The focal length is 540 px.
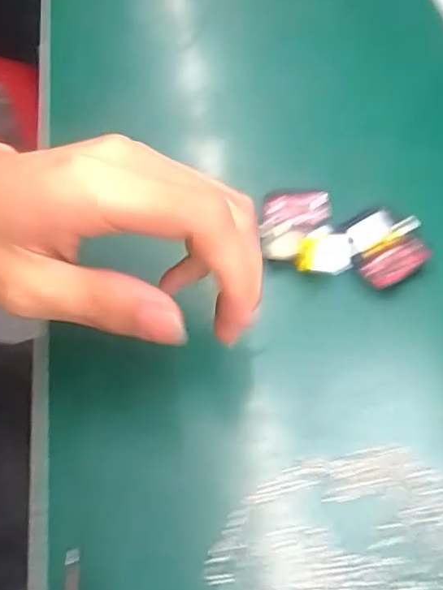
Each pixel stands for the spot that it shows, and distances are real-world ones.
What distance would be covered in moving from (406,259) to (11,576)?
29.0 cm

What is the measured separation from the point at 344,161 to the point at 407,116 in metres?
0.048

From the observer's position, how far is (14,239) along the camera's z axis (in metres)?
0.177

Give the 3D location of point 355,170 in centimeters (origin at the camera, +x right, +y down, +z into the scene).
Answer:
(8.5, -8.3, 33.2)

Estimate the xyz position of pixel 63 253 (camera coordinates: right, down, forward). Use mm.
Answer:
(-53, -17, 182)

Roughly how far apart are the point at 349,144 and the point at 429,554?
0.224 metres

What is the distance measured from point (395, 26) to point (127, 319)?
0.290 meters

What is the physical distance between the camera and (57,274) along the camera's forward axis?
0.180 metres

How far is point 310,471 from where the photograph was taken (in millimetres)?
252

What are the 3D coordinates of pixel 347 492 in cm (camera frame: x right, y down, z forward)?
(5.3, 7.8, 24.8)

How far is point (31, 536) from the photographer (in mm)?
248

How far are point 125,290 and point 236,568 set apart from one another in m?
0.129

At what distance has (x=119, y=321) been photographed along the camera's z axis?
6.99 inches

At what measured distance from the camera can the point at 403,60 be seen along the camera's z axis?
329mm

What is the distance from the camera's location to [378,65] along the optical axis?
34.1cm

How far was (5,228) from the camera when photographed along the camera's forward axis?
176 mm

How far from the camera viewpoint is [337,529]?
0.243 meters
